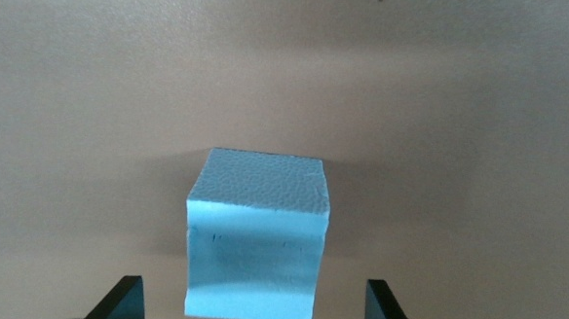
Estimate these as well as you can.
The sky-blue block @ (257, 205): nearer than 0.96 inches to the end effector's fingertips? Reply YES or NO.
NO.
